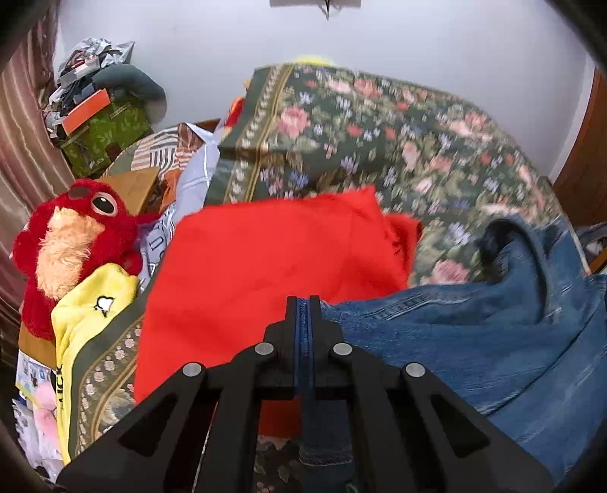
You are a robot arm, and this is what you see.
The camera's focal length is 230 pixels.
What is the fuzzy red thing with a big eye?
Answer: A plush toy
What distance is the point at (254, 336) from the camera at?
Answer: 0.147 m
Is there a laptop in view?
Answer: No, there is no laptop in view.
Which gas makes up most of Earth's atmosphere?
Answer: Nitrogen
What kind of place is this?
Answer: A cluttered room in a home
